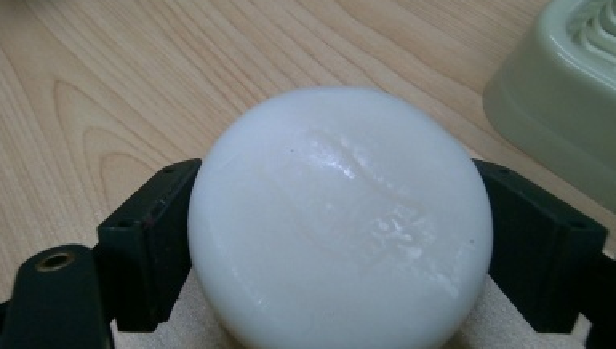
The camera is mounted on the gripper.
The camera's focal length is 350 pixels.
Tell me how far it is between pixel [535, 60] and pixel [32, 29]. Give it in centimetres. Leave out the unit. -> 19.5
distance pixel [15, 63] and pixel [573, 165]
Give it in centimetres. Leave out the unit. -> 20.8
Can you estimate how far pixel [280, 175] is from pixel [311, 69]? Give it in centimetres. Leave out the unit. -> 7.4
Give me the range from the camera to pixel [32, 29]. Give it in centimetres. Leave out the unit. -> 15.0
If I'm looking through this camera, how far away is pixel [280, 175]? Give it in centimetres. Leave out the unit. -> 7.2
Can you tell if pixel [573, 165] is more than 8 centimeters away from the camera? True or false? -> true
